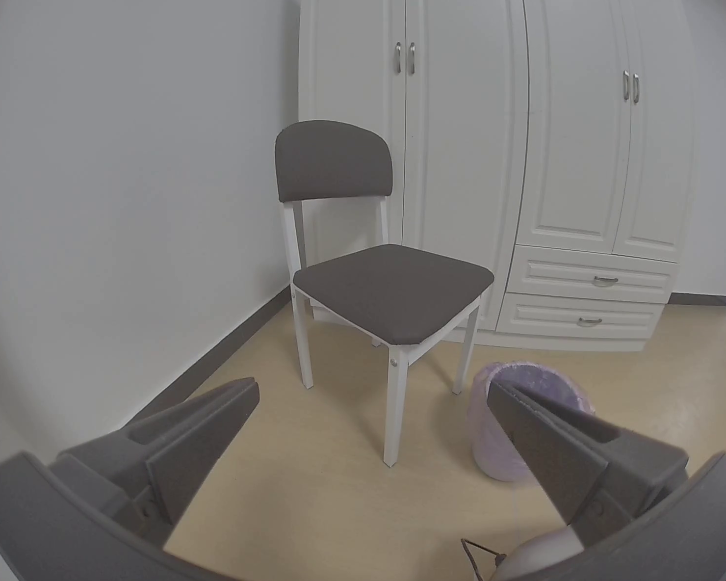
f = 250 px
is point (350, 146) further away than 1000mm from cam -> no
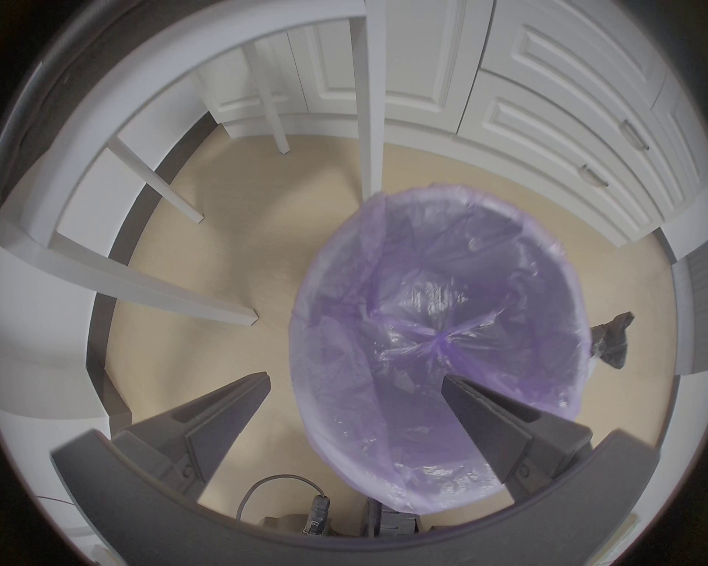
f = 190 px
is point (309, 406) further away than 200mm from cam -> no
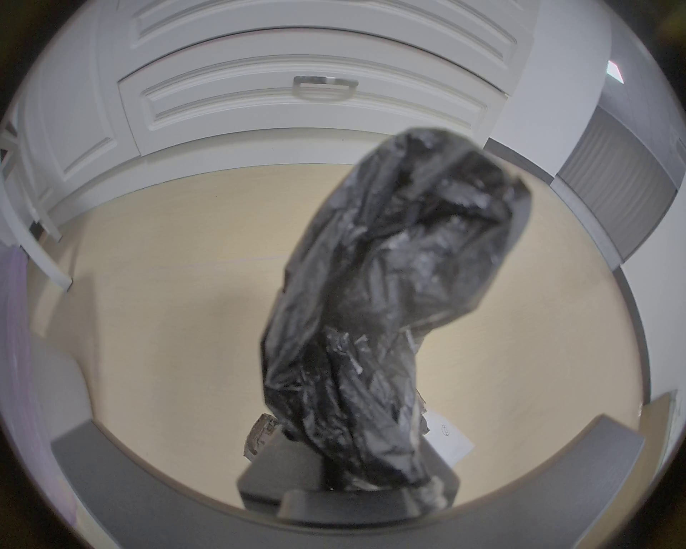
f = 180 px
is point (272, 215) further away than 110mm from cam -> yes
